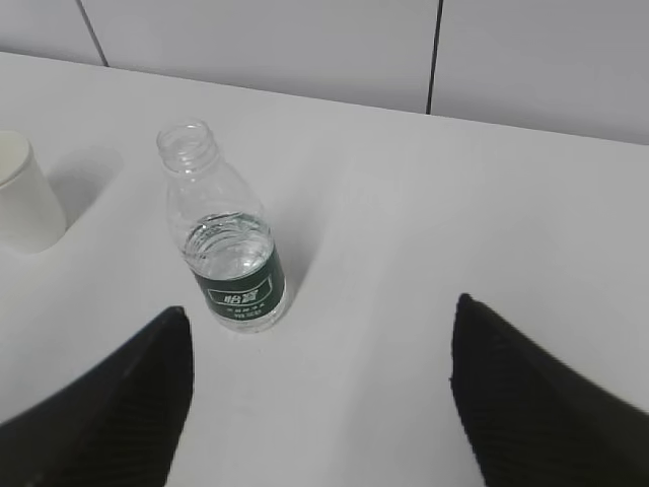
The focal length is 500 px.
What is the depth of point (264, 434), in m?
0.331
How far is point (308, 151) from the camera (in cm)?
50.8
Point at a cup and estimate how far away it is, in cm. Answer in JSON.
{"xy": [32, 217], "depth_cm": 41.9}
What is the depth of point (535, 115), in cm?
51.4
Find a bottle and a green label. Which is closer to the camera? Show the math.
Bottle: pixel (219, 228), depth ≈ 29.6 cm
Green label: pixel (246, 298), depth ≈ 33.3 cm
Compare the depths: 29.6 < 33.3
Answer: bottle
